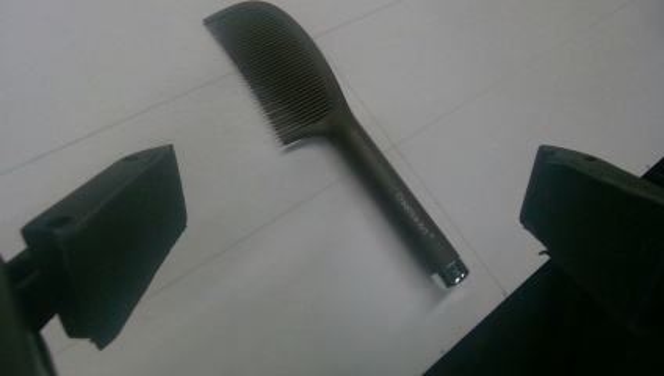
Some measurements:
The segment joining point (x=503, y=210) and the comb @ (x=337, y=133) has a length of 112 millimeters.
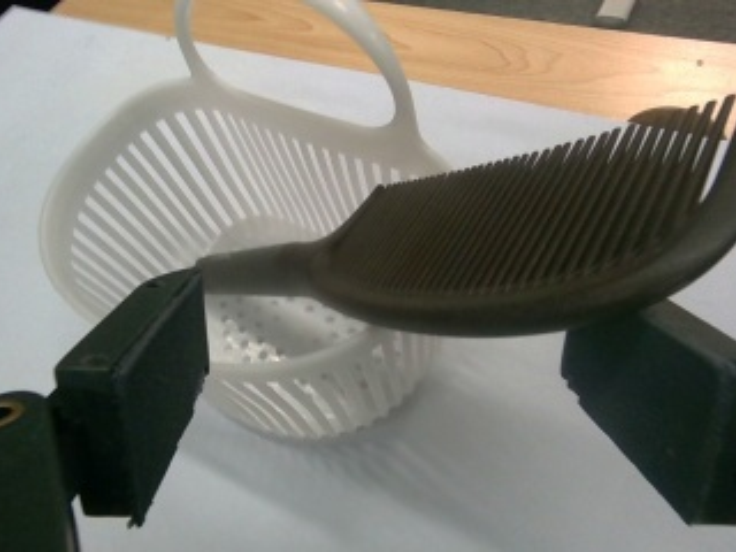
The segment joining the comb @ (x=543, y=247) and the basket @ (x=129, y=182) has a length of 166 millimeters.
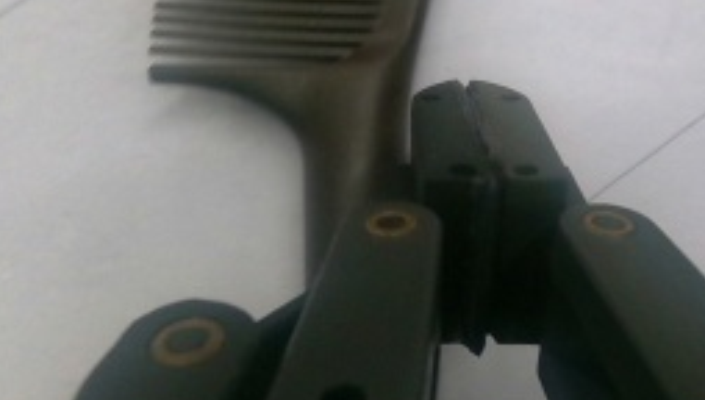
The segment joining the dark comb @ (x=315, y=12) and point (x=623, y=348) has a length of 82 millimeters.
